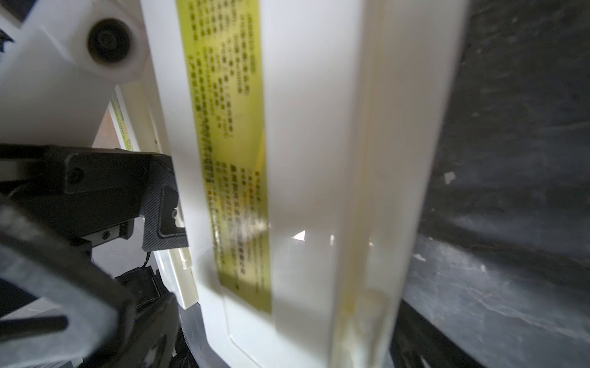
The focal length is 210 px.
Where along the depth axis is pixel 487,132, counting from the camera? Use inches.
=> Its depth is about 3.5 in.
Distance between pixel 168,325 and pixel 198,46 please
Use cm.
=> I'd say 10.0 cm.
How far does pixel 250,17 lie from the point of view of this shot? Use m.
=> Around 0.052 m.
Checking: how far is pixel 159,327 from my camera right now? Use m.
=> That's 0.079 m.
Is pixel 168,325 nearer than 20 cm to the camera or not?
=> yes
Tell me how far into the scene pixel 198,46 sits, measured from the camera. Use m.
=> That's 0.064 m.
